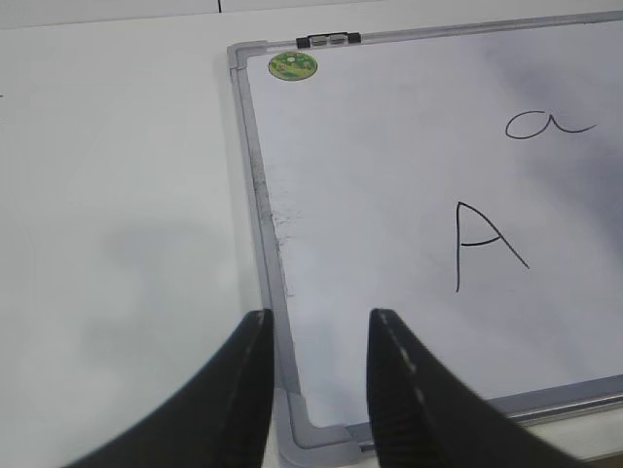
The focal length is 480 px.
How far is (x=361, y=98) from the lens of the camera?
0.490m

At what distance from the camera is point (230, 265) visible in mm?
367

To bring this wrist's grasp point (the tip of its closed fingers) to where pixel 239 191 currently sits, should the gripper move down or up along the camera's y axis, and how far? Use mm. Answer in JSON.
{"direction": "up", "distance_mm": 58}

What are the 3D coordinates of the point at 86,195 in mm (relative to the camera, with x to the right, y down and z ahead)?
(-193, -19, 411)

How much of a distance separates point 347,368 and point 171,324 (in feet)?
0.412

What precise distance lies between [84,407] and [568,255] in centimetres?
35.7

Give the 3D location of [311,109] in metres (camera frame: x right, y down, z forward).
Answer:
(-0.001, -0.108, 0.479)

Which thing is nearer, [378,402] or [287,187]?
[378,402]

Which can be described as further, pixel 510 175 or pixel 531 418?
pixel 510 175

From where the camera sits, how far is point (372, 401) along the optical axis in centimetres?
11.0

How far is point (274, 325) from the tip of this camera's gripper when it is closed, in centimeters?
21.5

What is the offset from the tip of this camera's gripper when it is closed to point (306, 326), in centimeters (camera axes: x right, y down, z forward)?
(-0.7, 3.9, 21.0)

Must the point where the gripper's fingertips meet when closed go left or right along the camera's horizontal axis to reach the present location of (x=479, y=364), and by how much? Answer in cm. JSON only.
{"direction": "right", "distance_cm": 10.7}

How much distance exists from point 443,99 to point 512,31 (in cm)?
16.7

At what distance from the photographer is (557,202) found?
1.328 feet

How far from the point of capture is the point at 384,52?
1.783ft

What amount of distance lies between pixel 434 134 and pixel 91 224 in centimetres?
31.5

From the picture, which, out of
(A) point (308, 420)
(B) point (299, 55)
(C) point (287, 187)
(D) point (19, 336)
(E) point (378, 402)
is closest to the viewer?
(E) point (378, 402)

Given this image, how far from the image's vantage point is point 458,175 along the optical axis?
42.3cm

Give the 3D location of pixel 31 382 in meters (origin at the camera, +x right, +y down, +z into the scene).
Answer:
(-0.180, 0.105, 0.310)

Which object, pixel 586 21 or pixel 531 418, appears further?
pixel 586 21

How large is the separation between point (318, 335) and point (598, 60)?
456mm

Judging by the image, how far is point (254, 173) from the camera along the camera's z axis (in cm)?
42.5

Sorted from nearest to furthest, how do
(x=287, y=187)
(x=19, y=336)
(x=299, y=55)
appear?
1. (x=19, y=336)
2. (x=287, y=187)
3. (x=299, y=55)

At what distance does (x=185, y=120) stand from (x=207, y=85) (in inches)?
2.35

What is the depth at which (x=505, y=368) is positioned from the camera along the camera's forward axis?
1.027 ft

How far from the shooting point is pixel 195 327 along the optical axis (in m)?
0.335
